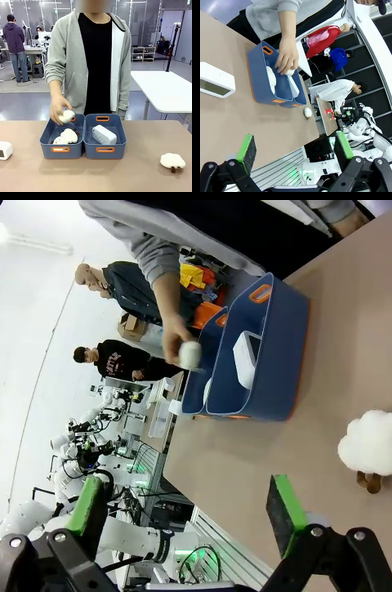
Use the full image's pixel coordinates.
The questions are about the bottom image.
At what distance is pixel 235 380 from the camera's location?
67.0cm

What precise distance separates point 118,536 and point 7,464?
3.484 meters

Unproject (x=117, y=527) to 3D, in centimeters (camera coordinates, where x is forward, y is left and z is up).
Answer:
(90.2, 25.8, -44.4)

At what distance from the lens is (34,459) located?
3595 millimetres

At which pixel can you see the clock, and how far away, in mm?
[246,358], 549 mm

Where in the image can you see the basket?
[266, 376]

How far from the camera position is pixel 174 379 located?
232.3cm

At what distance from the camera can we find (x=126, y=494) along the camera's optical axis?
2244 millimetres

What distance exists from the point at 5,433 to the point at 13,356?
1084 mm

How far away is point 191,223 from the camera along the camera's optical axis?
0.610 metres

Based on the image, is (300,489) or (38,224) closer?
(300,489)

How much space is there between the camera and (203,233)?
0.621m

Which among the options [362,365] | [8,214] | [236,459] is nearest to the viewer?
[362,365]

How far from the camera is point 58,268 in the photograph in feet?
12.680

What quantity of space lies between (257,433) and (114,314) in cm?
405.8

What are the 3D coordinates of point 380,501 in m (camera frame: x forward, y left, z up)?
(0.281, -0.215, -0.120)

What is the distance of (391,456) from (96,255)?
4.750 meters

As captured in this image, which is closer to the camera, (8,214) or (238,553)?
(238,553)

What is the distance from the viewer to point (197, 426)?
973 millimetres
